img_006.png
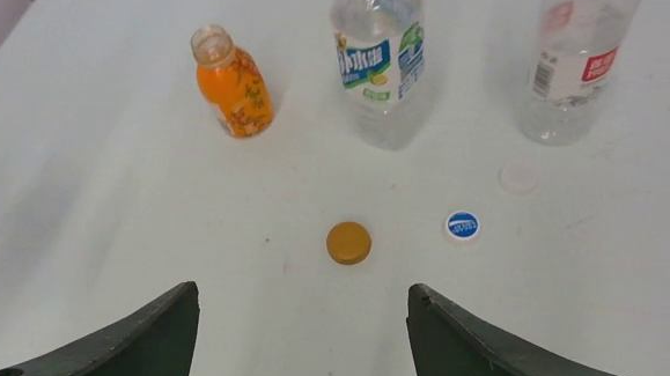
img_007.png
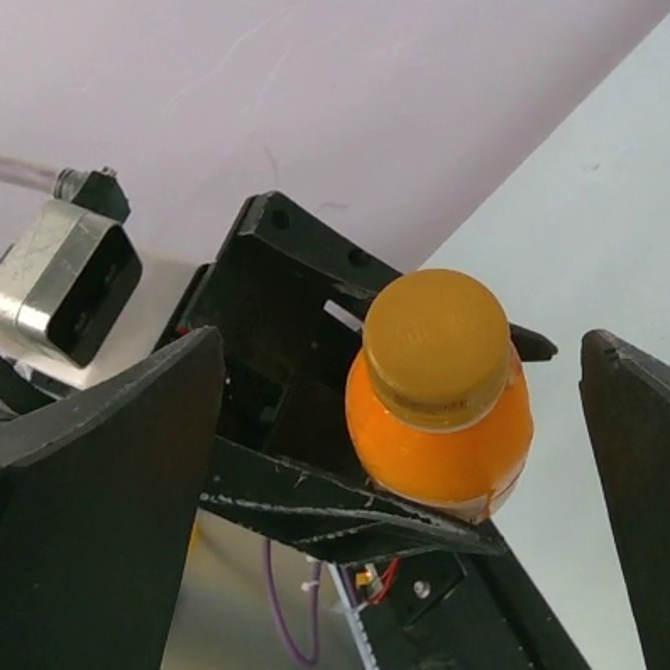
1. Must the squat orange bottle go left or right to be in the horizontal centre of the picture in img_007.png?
left
